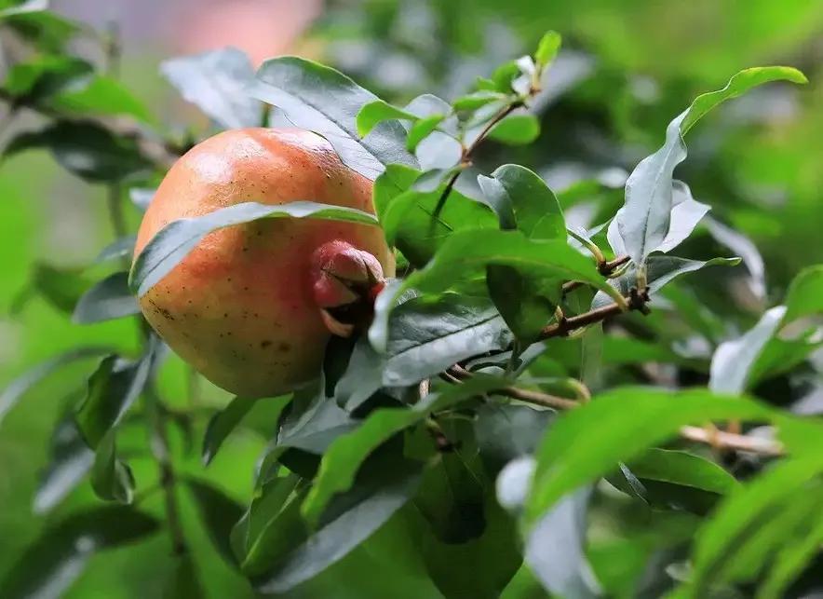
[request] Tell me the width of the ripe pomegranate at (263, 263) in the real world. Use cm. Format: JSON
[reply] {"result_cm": 8.0}
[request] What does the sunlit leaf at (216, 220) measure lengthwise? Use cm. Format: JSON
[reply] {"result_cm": 6.9}
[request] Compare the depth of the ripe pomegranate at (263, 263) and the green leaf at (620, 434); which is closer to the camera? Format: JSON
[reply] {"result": "green leaf"}
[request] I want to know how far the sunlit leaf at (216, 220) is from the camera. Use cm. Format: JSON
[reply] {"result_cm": 39.3}
